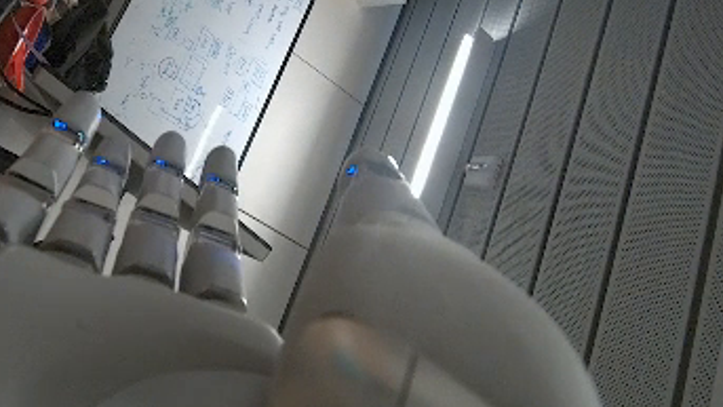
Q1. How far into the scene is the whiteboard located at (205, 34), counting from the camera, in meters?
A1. 1.887 meters.

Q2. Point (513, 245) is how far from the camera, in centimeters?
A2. 180.5 centimeters.

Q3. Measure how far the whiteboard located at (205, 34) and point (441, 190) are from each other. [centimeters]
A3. 118.5 centimeters.

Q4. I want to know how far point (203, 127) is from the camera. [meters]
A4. 1.959 meters.

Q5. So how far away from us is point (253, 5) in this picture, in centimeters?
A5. 200.0 centimeters.

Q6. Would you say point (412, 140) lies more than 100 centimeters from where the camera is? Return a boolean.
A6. True

